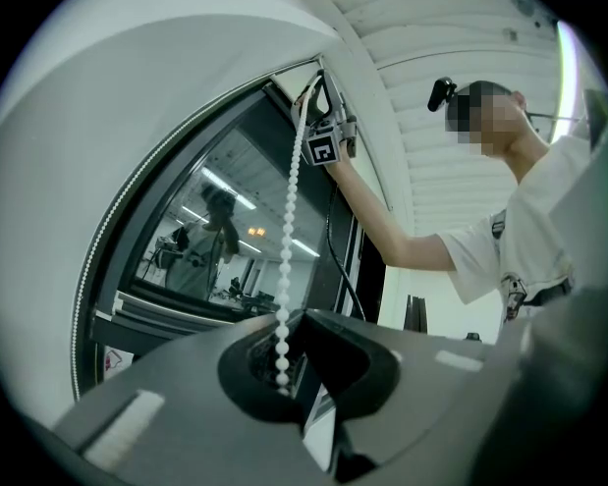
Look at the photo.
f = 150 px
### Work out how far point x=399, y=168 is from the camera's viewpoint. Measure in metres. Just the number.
1.174

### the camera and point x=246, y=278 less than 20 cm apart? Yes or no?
no

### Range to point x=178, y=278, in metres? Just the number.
0.248

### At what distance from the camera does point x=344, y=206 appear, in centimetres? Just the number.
75.7

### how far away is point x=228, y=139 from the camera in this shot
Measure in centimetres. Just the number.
31.4

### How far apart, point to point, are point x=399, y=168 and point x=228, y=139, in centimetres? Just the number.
147.1

